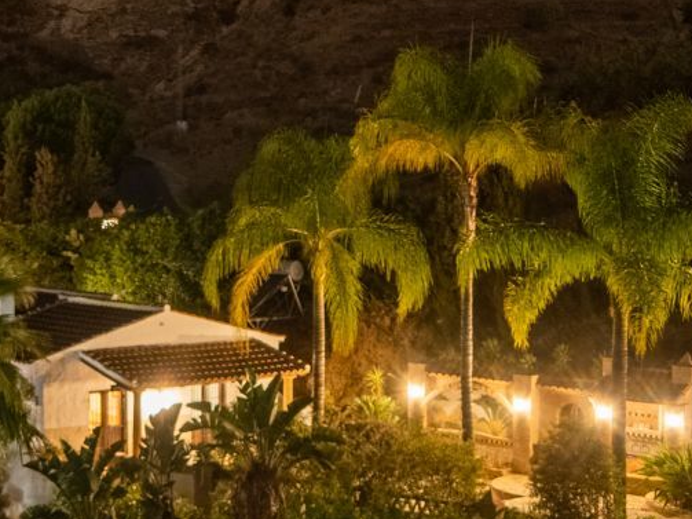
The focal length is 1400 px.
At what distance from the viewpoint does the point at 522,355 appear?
3234 centimetres

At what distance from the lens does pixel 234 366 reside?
95.0ft

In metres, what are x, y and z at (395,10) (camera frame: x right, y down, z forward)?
(2.34, -11.90, 66.92)

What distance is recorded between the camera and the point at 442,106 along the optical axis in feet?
80.7

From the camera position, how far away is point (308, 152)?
87.9 feet

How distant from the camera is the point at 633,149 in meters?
23.4

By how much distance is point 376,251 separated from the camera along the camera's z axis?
87.1ft

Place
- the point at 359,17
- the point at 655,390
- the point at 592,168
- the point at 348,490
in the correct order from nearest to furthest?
the point at 348,490 < the point at 592,168 < the point at 655,390 < the point at 359,17

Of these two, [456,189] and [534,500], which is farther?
[456,189]

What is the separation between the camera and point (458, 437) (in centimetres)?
2968

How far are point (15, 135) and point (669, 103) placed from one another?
31616mm

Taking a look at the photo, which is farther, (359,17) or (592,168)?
(359,17)

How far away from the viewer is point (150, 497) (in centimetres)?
1762

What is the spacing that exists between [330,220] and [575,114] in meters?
4.88

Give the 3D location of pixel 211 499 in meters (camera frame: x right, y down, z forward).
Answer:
(-2.10, 3.71, 21.78)

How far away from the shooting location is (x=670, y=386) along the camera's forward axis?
98.0 feet

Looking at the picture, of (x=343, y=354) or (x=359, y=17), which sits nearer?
(x=343, y=354)

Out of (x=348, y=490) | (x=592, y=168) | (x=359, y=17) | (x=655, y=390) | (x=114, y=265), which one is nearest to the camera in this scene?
(x=348, y=490)

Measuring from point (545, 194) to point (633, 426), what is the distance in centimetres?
1261

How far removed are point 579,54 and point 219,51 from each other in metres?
20.9

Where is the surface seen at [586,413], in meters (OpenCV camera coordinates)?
(4.86, 3.12, 29.49)

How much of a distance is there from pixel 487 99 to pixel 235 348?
340 inches

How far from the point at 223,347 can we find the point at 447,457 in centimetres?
764
